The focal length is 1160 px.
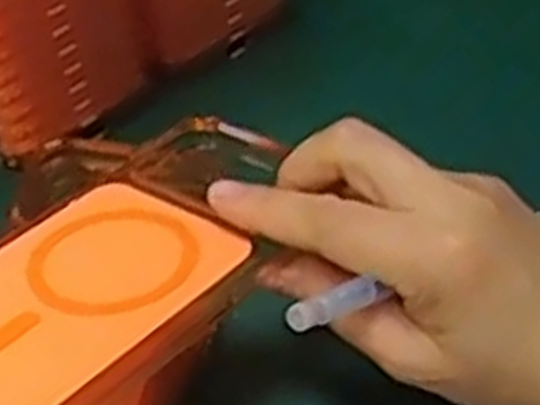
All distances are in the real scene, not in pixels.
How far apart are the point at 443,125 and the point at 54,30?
0.264m

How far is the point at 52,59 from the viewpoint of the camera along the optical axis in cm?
48.7

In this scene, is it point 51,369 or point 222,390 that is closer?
point 51,369

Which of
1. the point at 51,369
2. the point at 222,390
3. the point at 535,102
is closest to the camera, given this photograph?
the point at 51,369

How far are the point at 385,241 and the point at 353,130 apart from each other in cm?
3.8

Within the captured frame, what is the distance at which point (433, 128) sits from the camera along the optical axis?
2.214 feet

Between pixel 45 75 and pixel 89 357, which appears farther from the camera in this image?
pixel 45 75

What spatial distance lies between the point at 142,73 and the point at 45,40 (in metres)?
0.073

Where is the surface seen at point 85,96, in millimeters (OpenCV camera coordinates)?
(-78, -45, 513)

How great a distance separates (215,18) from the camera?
53.4cm

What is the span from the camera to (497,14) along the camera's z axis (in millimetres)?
572

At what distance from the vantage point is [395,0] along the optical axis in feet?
2.085

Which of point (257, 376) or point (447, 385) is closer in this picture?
point (447, 385)

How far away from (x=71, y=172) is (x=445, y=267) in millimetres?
175

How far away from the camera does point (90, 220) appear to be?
40.8 cm

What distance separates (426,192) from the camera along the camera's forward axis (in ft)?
1.228

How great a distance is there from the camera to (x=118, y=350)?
366mm

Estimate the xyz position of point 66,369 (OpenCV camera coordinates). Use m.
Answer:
(-0.060, 0.050, 0.358)

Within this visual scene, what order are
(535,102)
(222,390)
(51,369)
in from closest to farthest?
(51,369), (222,390), (535,102)

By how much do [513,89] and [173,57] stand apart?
181 millimetres

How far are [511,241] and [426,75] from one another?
295 mm

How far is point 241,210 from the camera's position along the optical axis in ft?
1.262

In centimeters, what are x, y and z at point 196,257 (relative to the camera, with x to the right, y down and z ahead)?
(-2.4, 1.8, 39.3)
